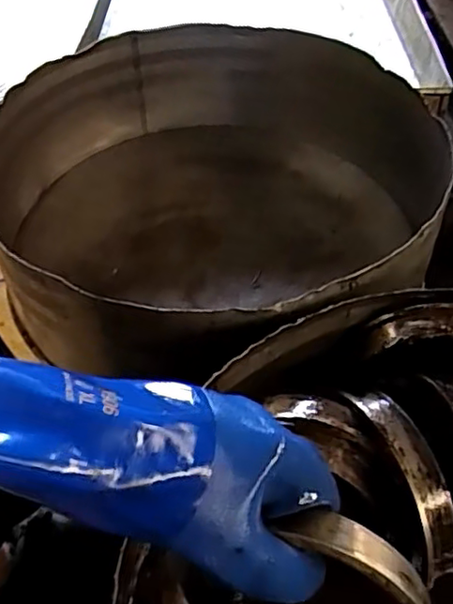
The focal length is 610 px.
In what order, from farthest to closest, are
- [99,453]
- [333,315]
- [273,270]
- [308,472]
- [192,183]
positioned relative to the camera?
1. [192,183]
2. [273,270]
3. [333,315]
4. [308,472]
5. [99,453]

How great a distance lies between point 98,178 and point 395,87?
48.7cm

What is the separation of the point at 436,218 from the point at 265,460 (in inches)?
15.25

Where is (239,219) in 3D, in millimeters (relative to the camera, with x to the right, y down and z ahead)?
(21, -129, 947)

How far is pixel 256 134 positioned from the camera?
1065 millimetres

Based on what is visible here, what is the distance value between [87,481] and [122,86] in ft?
2.647

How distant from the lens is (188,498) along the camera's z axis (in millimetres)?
323

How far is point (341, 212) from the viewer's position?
0.913 metres

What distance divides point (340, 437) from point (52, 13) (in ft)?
6.158

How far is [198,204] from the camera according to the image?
3.229ft

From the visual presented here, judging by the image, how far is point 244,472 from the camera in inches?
13.07

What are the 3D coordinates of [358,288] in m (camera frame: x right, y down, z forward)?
(0.128, -0.014, 0.588)

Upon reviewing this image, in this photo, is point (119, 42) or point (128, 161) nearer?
point (119, 42)

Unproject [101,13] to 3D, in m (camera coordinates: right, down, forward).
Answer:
(-0.339, -0.784, 1.605)

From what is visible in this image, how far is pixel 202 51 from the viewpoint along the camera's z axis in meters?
0.976

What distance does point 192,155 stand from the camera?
3.436 ft

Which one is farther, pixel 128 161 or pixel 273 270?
pixel 128 161

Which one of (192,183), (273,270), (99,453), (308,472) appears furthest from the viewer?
(192,183)

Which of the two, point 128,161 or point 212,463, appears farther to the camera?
point 128,161

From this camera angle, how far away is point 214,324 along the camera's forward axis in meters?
0.568

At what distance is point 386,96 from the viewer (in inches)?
33.95

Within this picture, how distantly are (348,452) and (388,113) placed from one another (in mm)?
572

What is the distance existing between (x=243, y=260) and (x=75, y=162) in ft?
1.191
